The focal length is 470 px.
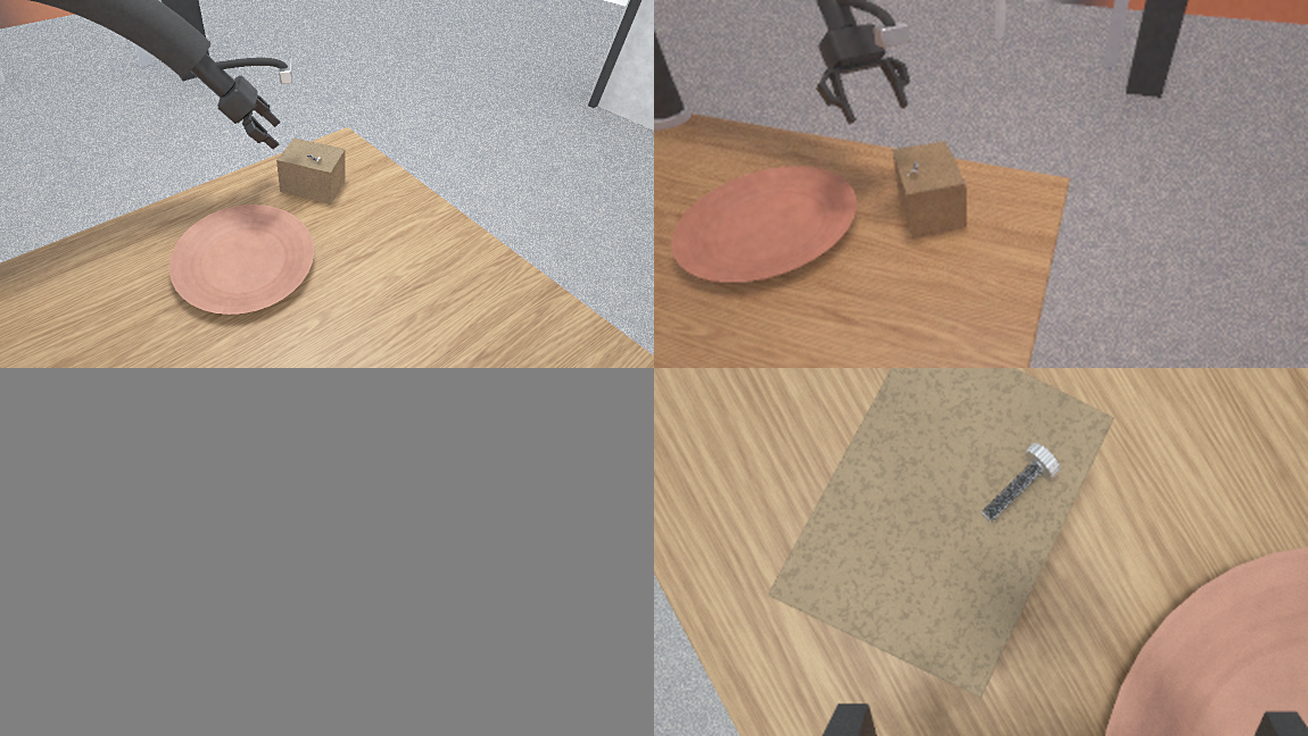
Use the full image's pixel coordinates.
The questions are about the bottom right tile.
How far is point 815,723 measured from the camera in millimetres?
253

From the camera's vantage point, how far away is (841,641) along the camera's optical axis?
0.258m

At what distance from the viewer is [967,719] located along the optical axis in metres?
0.254

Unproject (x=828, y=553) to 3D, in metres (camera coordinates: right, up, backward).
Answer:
(-0.056, 0.000, -0.175)

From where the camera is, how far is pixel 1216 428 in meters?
0.272

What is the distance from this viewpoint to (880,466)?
0.179 meters

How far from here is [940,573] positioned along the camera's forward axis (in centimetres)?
17.4

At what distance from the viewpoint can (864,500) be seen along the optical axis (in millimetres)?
177

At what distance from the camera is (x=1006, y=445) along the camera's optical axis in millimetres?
180

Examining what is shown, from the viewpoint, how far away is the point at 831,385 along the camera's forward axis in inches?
10.73
